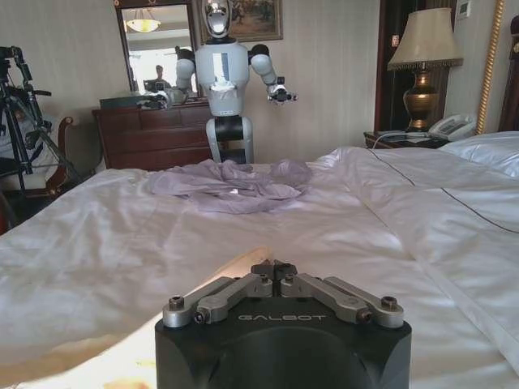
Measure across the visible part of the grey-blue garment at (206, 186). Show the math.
Physical size ~ 57.1 cm
Edges: (149, 186), (305, 186)
Size in the image = 305 - 149 = 156 px
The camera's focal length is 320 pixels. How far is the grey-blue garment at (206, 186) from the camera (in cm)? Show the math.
Depth = focal length * physical size / size in the image = 320 * 57.1 / 156 = 117.1 cm
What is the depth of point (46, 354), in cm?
43.6
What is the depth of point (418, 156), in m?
1.24
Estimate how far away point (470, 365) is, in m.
0.39
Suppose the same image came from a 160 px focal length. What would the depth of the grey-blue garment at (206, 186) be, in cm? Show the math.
Depth = focal length * physical size / size in the image = 160 * 57.1 / 156 = 58.6 cm
